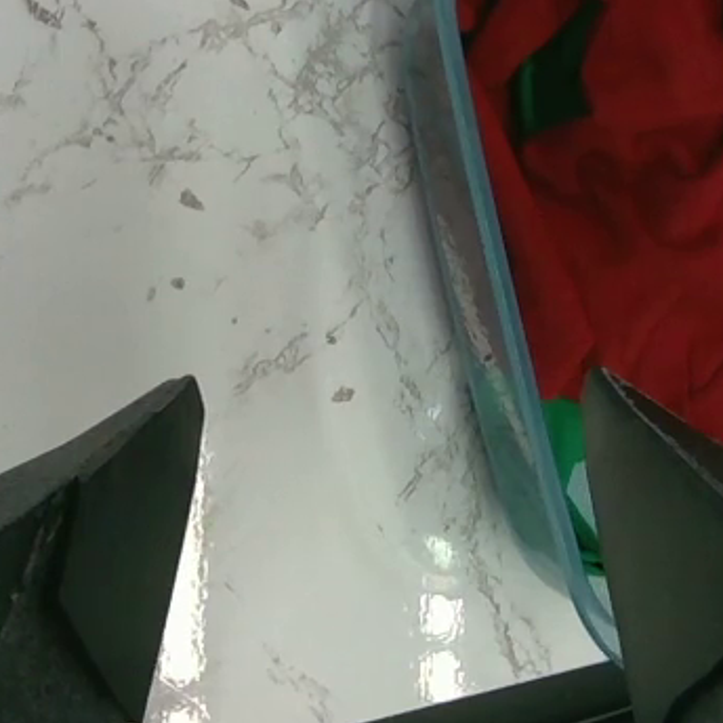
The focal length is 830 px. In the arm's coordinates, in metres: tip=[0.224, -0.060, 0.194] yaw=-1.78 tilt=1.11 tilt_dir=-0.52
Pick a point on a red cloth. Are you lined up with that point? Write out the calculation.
Red cloth: pixel (682, 223)
Going straight down, the gripper lands at: (129, 398)
Gap right in the picture ≈ 0.210 m
Gap up in the picture ≈ 0.074 m
Picture right, in the arm's axes = (cos(yaw), sin(yaw)) = (cos(-1.78), sin(-1.78)) = (-0.208, -0.978)
Picture up, in the arm's axes = (-sin(yaw), cos(yaw)) = (0.978, -0.208)
Move = gap right × picture right + gap up × picture up = 0.210 × (-0.208, -0.978) + 0.074 × (0.978, -0.208) = (0.029, -0.221) m
Target = tip + move = (0.224, -0.060) + (0.029, -0.221) = (0.253, -0.281) m
Length of the move = √(0.029² + (-0.221)²) = 0.223 m
Lined up (within 0.02 m)? 0.223 ≥ 0.02, so no
